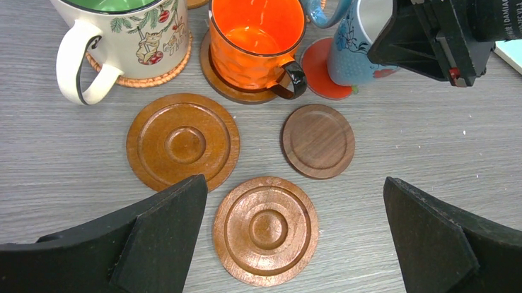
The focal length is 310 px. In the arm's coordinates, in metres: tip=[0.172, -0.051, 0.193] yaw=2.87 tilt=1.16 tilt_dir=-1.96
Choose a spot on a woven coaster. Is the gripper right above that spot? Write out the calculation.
Woven coaster: at (128, 82)
Where the gripper would land: (250, 206)
Gap right in the picture ≈ -0.130 m
Gap up in the picture ≈ 0.121 m
Picture right, in the arm's axes = (cos(yaw), sin(yaw)) = (cos(2.87), sin(2.87)) = (-0.963, 0.268)
Picture up, in the arm's axes = (-sin(yaw), cos(yaw)) = (-0.268, -0.963)
Move = gap right × picture right + gap up × picture up = -0.130 × (-0.963, 0.268) + 0.121 × (-0.268, -0.963) = (0.093, -0.151) m
Target = tip + move = (0.172, -0.051) + (0.093, -0.151) = (0.265, -0.202) m
Length of the move = √(0.093² + (-0.151)²) = 0.177 m
Lined up (within 0.02 m)? 0.177 ≥ 0.02, so no
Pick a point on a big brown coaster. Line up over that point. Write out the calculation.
Big brown coaster: at (265, 229)
Where the gripper would land: (250, 206)
Gap right in the picture ≈ 0.017 m
Gap up in the picture ≈ -0.024 m
Picture right, in the arm's axes = (cos(yaw), sin(yaw)) = (cos(2.87), sin(2.87)) = (-0.963, 0.268)
Picture up, in the arm's axes = (-sin(yaw), cos(yaw)) = (-0.268, -0.963)
Move = gap right × picture right + gap up × picture up = 0.017 × (-0.963, 0.268) + (-0.024) × (-0.268, -0.963) = (-0.010, 0.028) m
Target = tip + move = (0.172, -0.051) + (-0.010, 0.028) = (0.162, -0.023) m
Length of the move = √((-0.010)² + 0.028²) = 0.030 m
Lined up before moving (within 0.02 m)? 0.030 ≥ 0.02, so no
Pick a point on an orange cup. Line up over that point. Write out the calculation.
Orange cup: at (257, 27)
Where the gripper would land: (250, 206)
Gap right in the picture ≈ -0.003 m
Gap up in the picture ≈ 0.198 m
Picture right, in the arm's axes = (cos(yaw), sin(yaw)) = (cos(2.87), sin(2.87)) = (-0.963, 0.268)
Picture up, in the arm's axes = (-sin(yaw), cos(yaw)) = (-0.268, -0.963)
Move = gap right × picture right + gap up × picture up = -0.003 × (-0.963, 0.268) + 0.198 × (-0.268, -0.963) = (-0.050, -0.191) m
Target = tip + move = (0.172, -0.051) + (-0.050, -0.191) = (0.122, -0.242) m
Length of the move = √((-0.050)² + (-0.191)²) = 0.197 m
Lined up before moving (within 0.02 m)? 0.197 ≥ 0.02, so no
